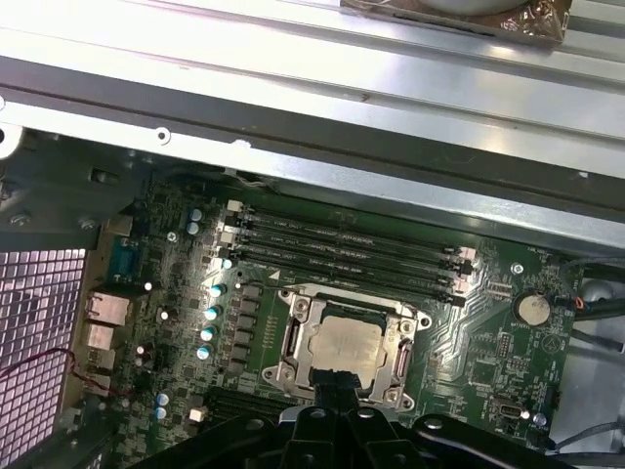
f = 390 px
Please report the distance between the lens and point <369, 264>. 25.8 centimeters.
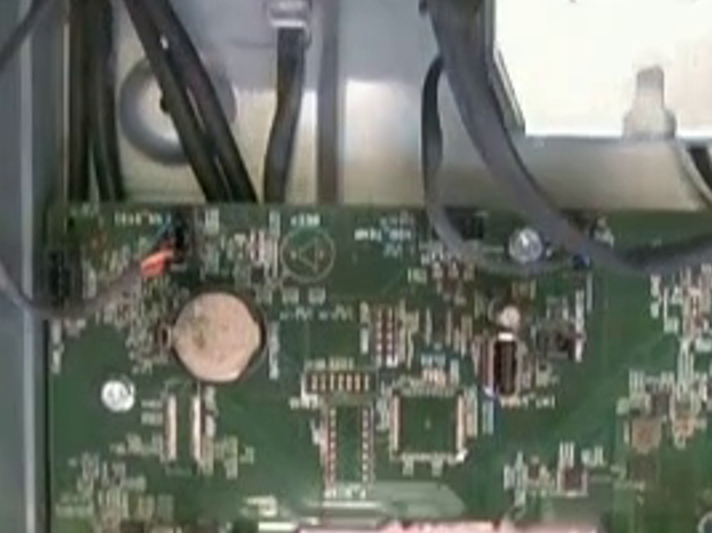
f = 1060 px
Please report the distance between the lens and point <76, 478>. 25.4 centimeters.
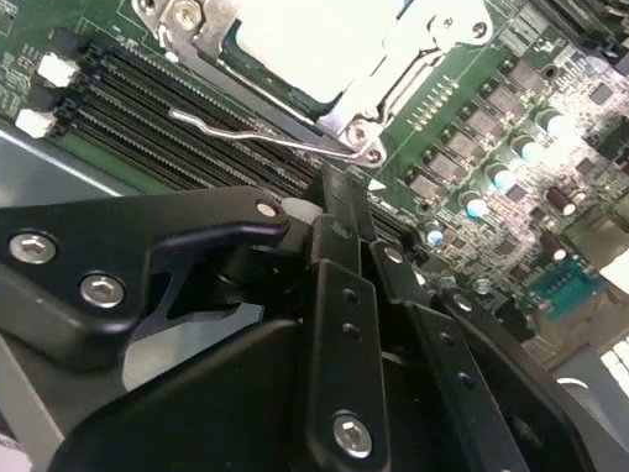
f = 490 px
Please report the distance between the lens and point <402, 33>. 15.9 centimeters.
